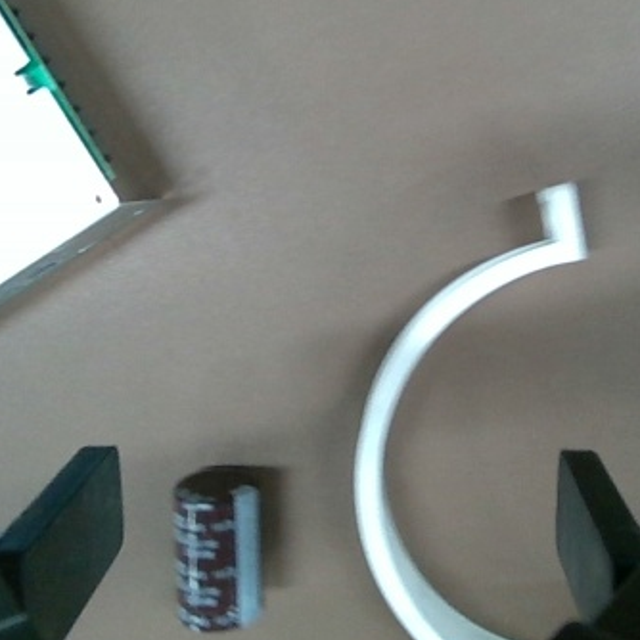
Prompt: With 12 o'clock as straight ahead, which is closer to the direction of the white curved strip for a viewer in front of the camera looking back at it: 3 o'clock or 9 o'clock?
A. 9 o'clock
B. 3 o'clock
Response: A

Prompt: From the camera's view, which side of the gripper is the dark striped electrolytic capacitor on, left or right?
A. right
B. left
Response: B

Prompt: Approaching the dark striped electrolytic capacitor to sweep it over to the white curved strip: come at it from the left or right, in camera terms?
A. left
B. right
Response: A

